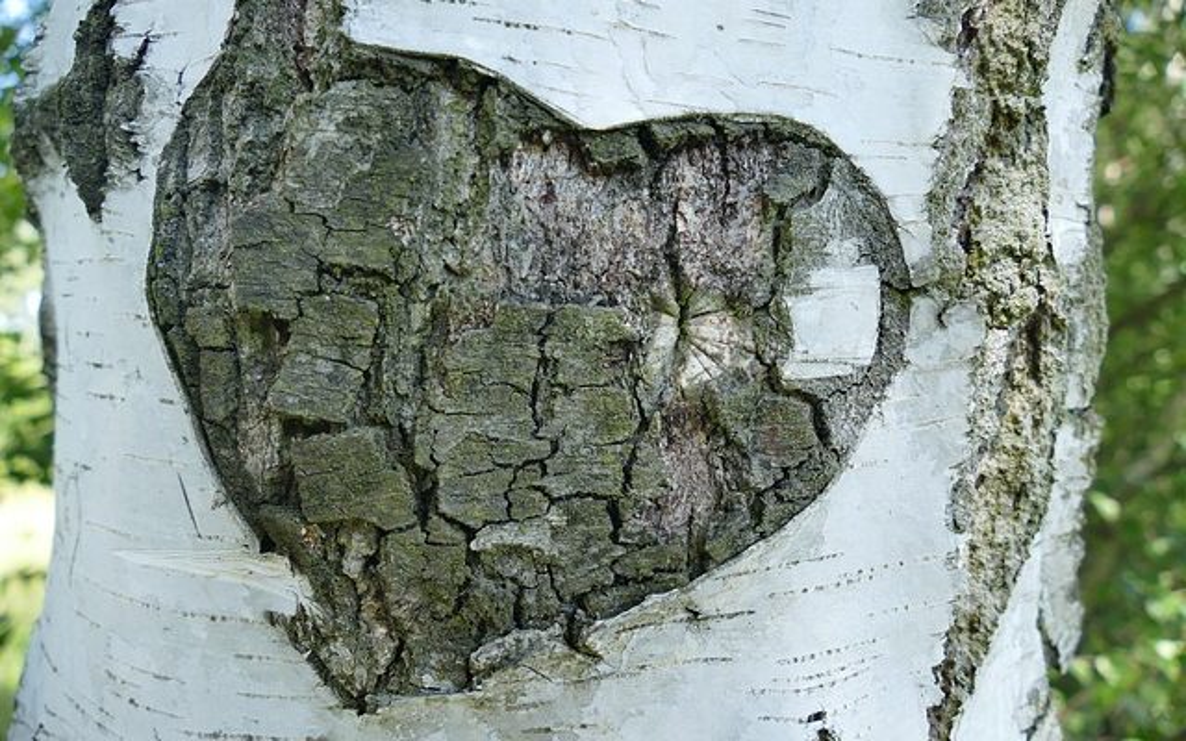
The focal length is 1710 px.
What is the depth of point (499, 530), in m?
0.45
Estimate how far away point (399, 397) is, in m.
0.45
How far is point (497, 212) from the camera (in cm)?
45.1
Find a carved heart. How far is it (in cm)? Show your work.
Pixel: (506, 347)
Endpoints: (162, 330), (895, 364)
Size in the image = √((895 - 162)² + (364 - 330)²) = 734 px
Physical size ≈ 19.5 cm
Depth = focal length × physical size / size in the image = 1710 × 19.5 / 734 = 45.4 cm
